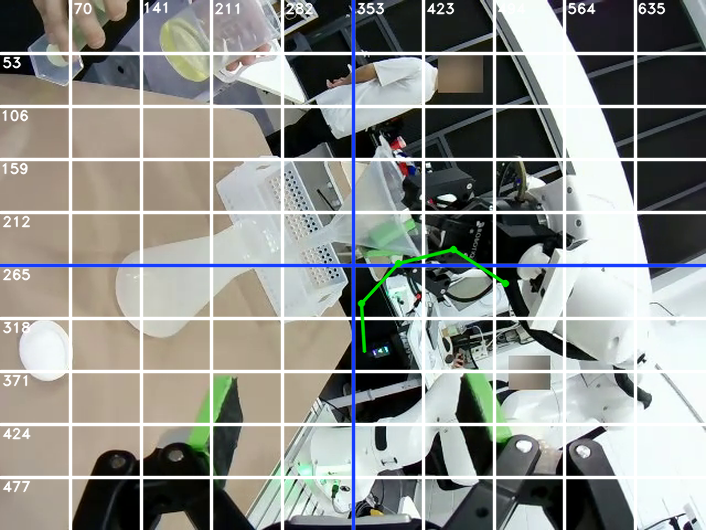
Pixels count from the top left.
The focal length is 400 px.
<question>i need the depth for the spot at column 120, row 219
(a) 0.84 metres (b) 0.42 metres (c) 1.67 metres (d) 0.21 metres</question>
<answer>b</answer>
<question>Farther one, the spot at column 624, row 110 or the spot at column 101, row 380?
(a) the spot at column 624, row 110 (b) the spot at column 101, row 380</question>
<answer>a</answer>
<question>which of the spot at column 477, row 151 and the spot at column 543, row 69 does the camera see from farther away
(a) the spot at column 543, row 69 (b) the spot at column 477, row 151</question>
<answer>b</answer>
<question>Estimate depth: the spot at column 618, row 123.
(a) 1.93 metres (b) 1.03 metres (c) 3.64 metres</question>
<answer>c</answer>
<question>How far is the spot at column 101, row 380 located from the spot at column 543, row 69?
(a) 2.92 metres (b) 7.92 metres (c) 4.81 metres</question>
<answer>c</answer>
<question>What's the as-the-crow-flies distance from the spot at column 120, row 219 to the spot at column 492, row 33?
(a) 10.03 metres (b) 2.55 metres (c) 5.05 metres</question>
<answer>c</answer>
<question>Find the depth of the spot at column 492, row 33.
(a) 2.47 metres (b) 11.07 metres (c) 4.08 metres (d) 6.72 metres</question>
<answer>c</answer>
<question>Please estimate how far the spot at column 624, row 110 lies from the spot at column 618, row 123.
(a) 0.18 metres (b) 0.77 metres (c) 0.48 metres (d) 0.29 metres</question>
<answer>a</answer>
